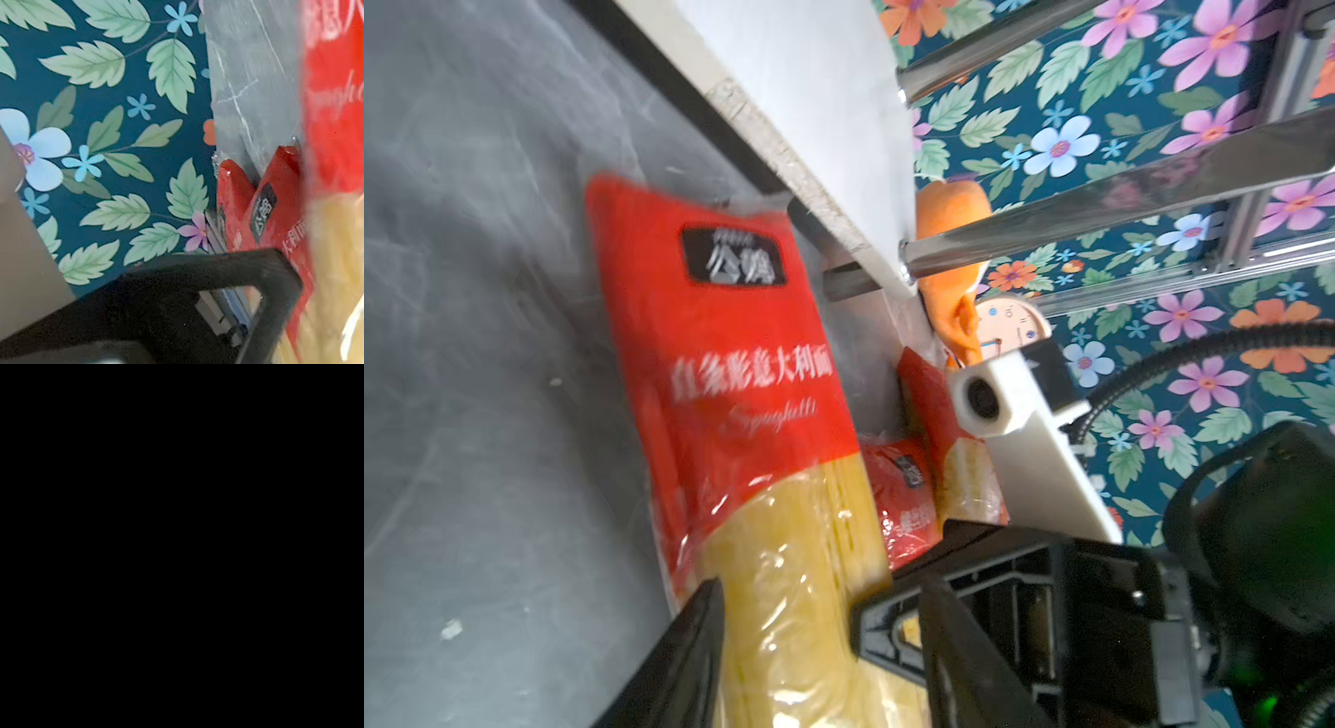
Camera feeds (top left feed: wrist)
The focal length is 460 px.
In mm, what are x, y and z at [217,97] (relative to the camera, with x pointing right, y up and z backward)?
(36, 79, -491)

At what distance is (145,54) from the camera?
578 mm

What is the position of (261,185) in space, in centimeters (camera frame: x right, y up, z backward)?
(5.1, -0.1, -32.0)

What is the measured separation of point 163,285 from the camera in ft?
0.576

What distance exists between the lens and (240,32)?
15.33 inches

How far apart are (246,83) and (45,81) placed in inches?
9.79

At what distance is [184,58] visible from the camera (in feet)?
1.916

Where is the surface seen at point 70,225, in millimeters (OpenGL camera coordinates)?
(-114, -48, -643)

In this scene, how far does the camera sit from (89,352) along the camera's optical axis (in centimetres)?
11.1

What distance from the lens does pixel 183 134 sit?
621 millimetres

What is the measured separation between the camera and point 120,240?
0.661 meters

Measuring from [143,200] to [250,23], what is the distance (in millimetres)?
326

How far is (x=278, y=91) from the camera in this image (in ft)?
1.083

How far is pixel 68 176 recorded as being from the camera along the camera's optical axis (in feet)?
2.032

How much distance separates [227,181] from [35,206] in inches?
10.74
